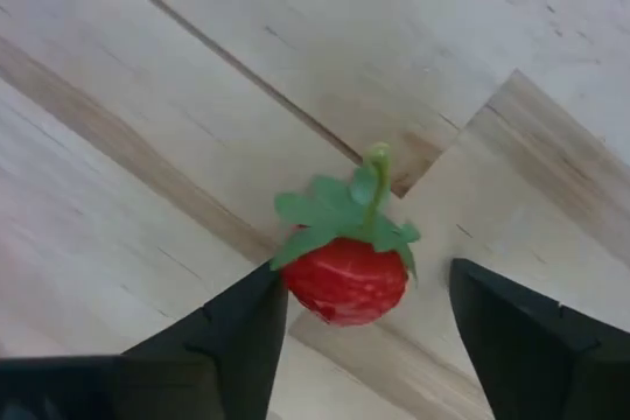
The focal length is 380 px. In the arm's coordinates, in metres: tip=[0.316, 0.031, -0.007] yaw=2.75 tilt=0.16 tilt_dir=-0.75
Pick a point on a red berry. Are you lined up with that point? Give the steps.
Red berry: pixel (347, 278)
Where the gripper would land: (379, 272)
Error right in the image ≈ -0.008 m
Error up in the image ≈ 0.005 m
Image right, in the arm's axes = (cos(yaw), sin(yaw)) = (cos(2.75), sin(2.75)) = (-0.924, 0.382)
Image up, in the arm's axes = (-sin(yaw), cos(yaw)) = (-0.382, -0.924)
Move = error right × image right + error up × image up = -0.008 × (-0.924, 0.382) + 0.005 × (-0.382, -0.924) = (0.005, -0.008) m
Target = tip + move = (0.316, 0.031) + (0.005, -0.008) = (0.321, 0.023) m
Distance to move = √(0.005² + (-0.008)²) = 0.009 m
Lined up (within 0.02 m)? 0.009 < 0.02, so yes
